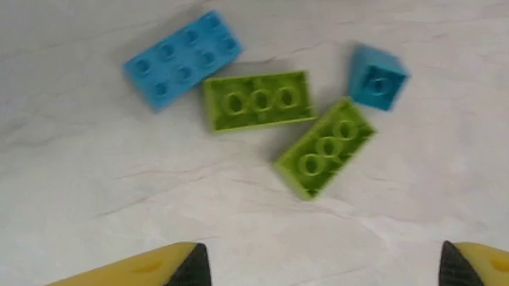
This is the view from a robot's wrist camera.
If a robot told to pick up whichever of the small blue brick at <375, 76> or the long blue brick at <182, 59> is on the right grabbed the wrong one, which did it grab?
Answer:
The long blue brick
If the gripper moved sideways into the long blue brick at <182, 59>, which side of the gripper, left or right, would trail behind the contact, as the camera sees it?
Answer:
Right
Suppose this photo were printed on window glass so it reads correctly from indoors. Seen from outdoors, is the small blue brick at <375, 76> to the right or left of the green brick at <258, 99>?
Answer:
Left
